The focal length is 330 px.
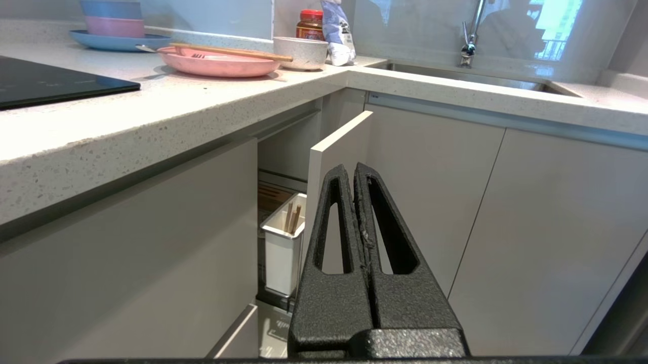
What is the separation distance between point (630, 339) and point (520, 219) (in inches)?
14.06

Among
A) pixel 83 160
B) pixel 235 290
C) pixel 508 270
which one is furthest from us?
pixel 508 270

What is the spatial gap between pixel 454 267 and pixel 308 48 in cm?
65.0

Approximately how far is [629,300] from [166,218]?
972 mm

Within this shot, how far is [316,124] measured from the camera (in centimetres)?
76.1

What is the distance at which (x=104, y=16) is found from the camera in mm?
683

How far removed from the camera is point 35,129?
0.246m

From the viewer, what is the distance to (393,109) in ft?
2.496

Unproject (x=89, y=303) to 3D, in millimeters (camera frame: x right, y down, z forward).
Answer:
(-217, 109, 306)

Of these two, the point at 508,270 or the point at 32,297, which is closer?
the point at 32,297

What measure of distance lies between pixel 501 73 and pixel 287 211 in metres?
0.891

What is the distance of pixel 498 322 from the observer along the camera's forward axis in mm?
870

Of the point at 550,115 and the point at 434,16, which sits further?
the point at 434,16

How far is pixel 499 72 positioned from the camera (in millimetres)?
1111

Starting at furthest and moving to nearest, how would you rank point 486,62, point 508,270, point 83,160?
point 486,62
point 508,270
point 83,160

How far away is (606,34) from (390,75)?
2.574ft

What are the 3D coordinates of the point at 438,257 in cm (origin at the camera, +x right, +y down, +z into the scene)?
(30.7, 18.7, 86.9)

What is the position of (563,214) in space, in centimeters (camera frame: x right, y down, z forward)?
(52.5, 5.9, 70.6)

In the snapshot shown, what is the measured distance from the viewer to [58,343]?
0.287 meters

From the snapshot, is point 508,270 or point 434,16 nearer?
point 508,270

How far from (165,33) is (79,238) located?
31.21 inches

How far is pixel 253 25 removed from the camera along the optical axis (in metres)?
0.785

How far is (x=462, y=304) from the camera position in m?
0.894
